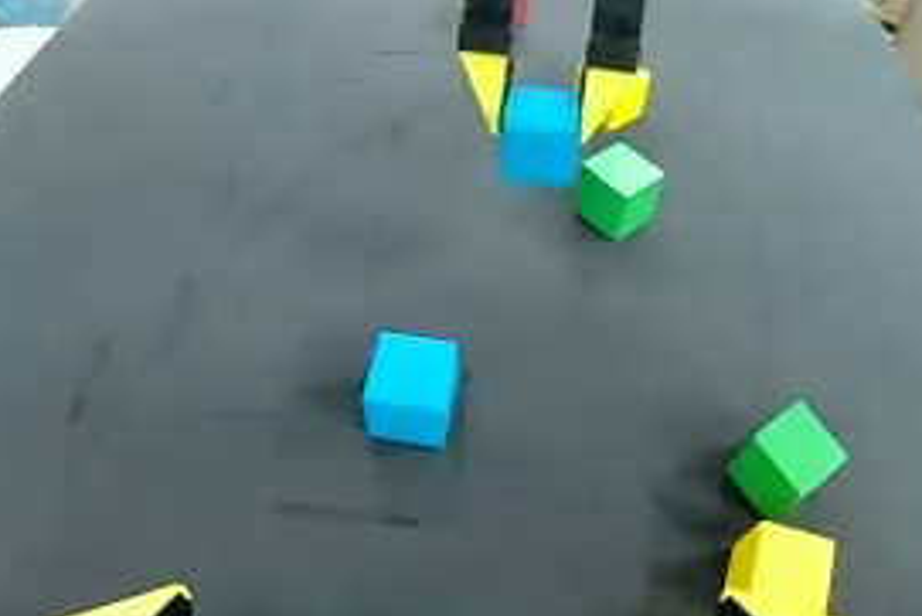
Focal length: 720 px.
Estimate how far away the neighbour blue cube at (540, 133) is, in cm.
30.3
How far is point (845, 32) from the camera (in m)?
0.492
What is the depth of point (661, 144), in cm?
38.8
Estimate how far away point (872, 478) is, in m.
0.268
